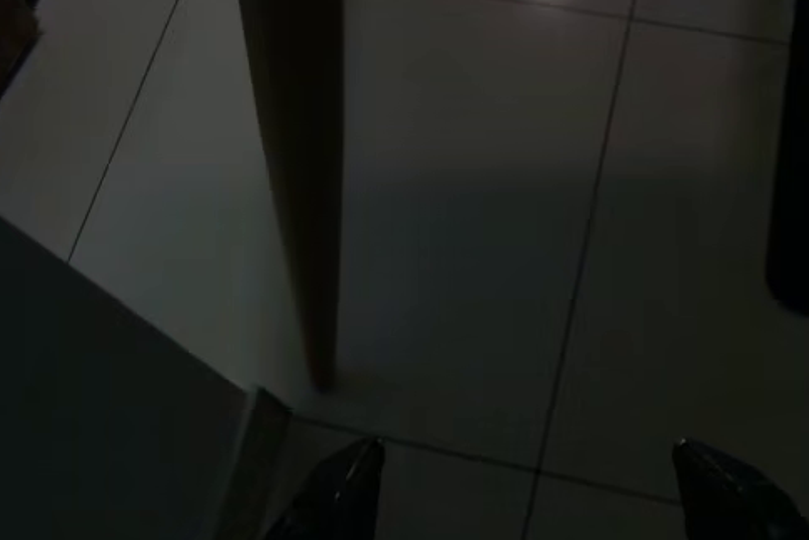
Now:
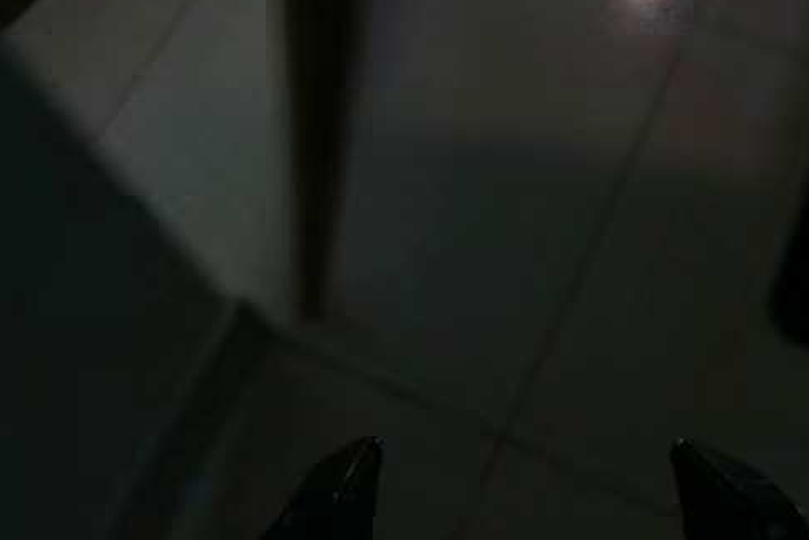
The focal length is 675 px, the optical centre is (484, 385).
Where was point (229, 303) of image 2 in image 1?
[249, 394]
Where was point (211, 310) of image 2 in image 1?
[234, 409]
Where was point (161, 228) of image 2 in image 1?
[176, 349]
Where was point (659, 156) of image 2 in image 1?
[628, 160]
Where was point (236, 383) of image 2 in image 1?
[269, 470]
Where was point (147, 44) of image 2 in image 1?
[109, 152]
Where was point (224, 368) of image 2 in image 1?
[256, 460]
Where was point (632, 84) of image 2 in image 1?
[587, 95]
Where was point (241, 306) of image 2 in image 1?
[260, 397]
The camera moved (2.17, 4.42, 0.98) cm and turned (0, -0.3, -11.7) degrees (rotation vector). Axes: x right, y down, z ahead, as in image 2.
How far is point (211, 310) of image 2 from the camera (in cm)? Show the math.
Match in image 1: (234, 409)
Lens distortion: small
Corrected for the turn = (234, 409) rotated by (0, 0.3, 11.7) degrees = (238, 358)
Shift in y = 358 − 310 = 48 px
Pixels from centre = 358 − 385 = -27 px
Depth = (focal length × move down − pixels from centre × move ahead) / shift = (675 × 4.42 − (-27) × 0.98) / 48 = (2983.5 − (-26.46)) / 48 = 3009.96 / 48 = 62.7 cm
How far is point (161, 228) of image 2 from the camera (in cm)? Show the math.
Match in image 1: (176, 349)
Lens distortion: small
Corrected for the turn = (176, 349) rotated by (0, 0.3, 11.7) degrees = (194, 288)
Shift in y = 288 − 228 = 60 px
Pixels from centre = 288 − 385 = -97 px
Depth = (focal length × move down − pixels from centre × move ahead) / shift = (675 × 4.42 − (-97) × 0.98) / 60 = (2983.5 − (-95.06)) / 60 = 3078.56 / 60 = 51.3 cm
